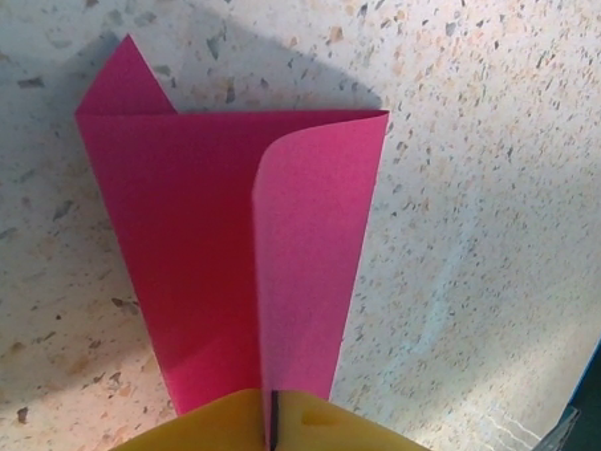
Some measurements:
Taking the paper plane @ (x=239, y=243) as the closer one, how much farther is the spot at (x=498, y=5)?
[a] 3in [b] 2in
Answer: [b]
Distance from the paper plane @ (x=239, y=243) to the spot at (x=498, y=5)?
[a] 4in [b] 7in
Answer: [a]
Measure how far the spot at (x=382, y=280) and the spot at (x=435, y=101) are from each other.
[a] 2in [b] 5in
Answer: [a]
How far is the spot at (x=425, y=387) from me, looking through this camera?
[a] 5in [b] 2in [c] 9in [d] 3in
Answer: [c]
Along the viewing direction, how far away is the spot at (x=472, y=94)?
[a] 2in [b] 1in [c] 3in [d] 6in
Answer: [d]
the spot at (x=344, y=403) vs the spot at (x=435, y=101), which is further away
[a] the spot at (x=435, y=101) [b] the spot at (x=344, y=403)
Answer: [b]
